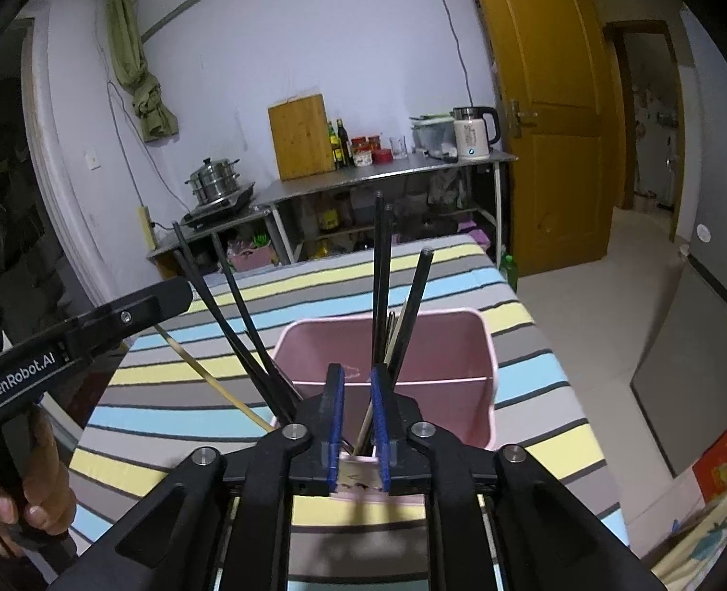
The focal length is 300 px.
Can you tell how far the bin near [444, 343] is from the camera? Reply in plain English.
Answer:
Measured from the camera, the bin near [444, 343] is 217 millimeters away.
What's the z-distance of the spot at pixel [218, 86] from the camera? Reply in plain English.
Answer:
The depth of the spot at pixel [218, 86] is 1227 millimeters.
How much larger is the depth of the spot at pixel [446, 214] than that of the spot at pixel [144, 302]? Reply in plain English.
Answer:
Seen from the camera, the spot at pixel [446, 214] lies further off than the spot at pixel [144, 302] by about 1350 millimeters.
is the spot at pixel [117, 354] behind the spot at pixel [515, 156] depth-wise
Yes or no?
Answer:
yes
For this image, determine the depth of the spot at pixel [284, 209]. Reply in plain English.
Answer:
From where the picture was taken, the spot at pixel [284, 209] is about 1336 millimeters away.
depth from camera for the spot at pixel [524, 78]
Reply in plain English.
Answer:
In this image, the depth of the spot at pixel [524, 78] is roughly 957 millimeters.
